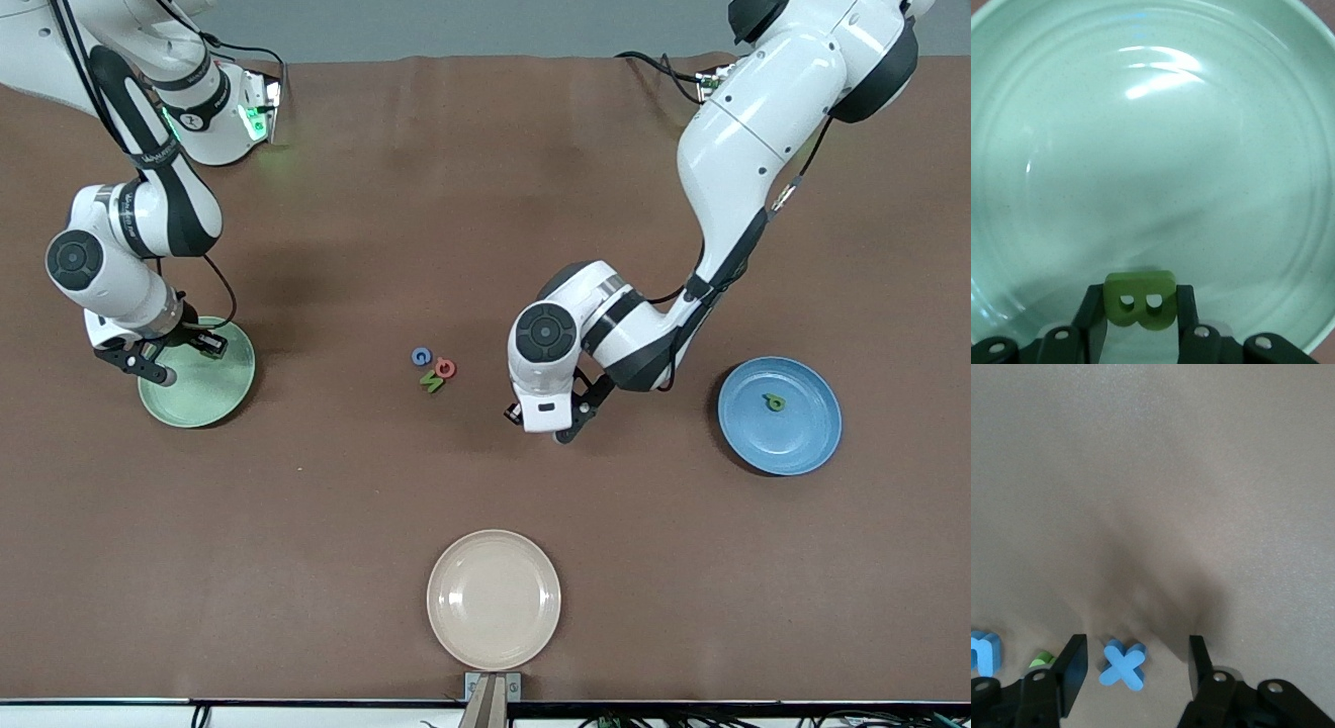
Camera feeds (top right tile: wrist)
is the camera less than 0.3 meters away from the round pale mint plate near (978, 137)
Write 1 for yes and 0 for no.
1

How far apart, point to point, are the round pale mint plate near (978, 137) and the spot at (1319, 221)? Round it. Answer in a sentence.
My estimate is 0.16 meters.

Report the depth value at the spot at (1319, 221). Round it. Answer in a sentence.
It's roughly 0.16 meters from the lens.

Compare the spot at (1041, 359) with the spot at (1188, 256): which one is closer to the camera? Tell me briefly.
The spot at (1041, 359), by the look of it.

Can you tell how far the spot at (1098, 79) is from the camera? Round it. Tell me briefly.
0.16 meters, roughly.

